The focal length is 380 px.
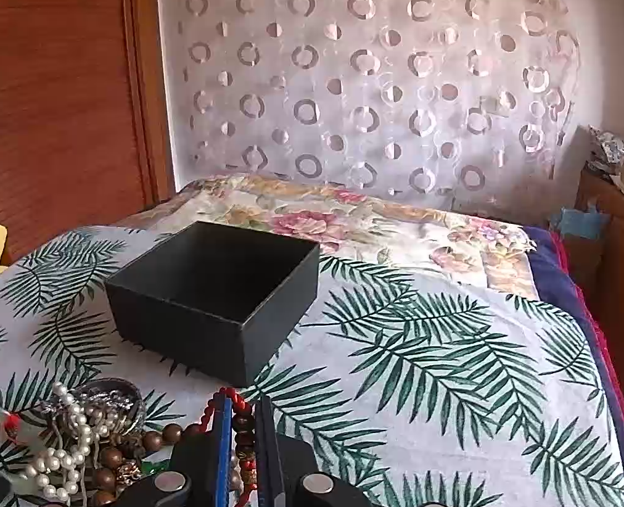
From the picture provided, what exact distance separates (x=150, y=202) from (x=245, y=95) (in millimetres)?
1019

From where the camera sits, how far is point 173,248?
1.073 ft

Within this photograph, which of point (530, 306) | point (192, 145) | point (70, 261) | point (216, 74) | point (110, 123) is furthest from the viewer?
point (192, 145)

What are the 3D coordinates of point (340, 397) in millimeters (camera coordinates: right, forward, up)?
(21, 240, -94)

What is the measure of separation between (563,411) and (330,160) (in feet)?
6.609

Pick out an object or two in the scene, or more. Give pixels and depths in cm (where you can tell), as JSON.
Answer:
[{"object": "red bead string", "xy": [242, 454]}, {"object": "open black box", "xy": [214, 293], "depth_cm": 34.6}, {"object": "leaf-print bedcover", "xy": [430, 392], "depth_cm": 24.6}]

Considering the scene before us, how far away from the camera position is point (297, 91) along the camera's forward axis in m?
2.001

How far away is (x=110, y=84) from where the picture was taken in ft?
3.567

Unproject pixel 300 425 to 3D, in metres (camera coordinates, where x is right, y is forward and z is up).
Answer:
(-0.005, 0.216, -0.105)

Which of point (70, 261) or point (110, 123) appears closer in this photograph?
point (70, 261)

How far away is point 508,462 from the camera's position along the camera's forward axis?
0.191m

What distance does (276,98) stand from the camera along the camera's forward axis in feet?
6.720

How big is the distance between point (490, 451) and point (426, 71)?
1.980 m

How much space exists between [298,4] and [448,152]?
1.124 m

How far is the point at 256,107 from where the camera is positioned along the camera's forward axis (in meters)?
2.093

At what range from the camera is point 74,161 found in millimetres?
1000

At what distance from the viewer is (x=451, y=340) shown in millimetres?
299

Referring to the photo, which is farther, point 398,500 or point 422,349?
point 422,349
